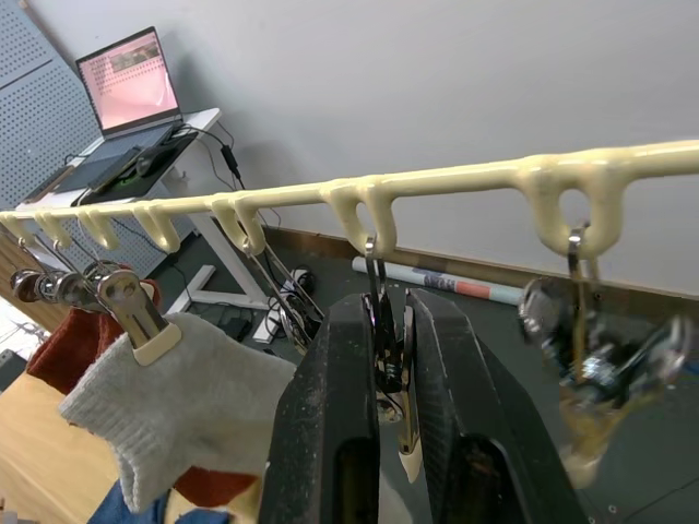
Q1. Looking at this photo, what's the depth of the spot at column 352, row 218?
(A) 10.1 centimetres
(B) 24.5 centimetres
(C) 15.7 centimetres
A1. A

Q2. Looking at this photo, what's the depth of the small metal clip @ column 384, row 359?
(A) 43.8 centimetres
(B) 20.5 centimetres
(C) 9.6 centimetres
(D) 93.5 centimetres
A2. C

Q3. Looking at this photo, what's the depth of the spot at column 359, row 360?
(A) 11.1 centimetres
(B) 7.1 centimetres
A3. B

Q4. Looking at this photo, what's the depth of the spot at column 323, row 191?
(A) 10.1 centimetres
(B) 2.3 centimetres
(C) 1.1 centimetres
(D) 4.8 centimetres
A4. A

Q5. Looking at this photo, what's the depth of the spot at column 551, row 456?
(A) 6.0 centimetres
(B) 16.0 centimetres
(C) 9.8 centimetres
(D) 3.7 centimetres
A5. A

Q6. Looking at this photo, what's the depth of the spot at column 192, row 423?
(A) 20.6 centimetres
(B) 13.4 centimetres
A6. A

